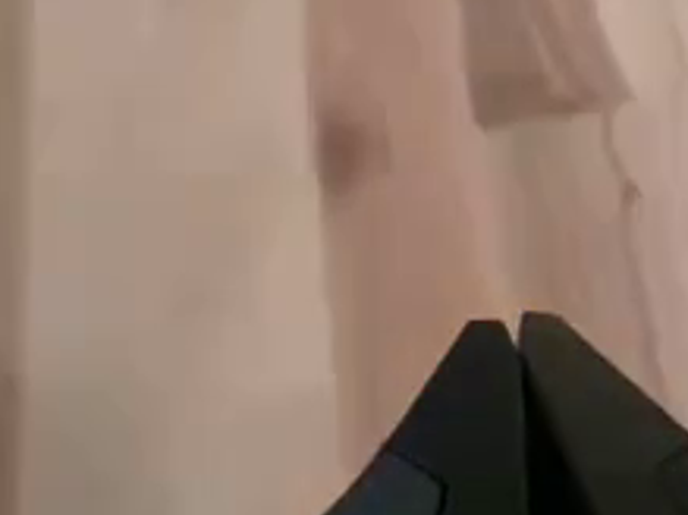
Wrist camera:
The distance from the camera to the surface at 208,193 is 28.2 centimetres.
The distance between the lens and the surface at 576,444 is 7.5 centimetres.
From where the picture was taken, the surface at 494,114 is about 26.4 centimetres away.
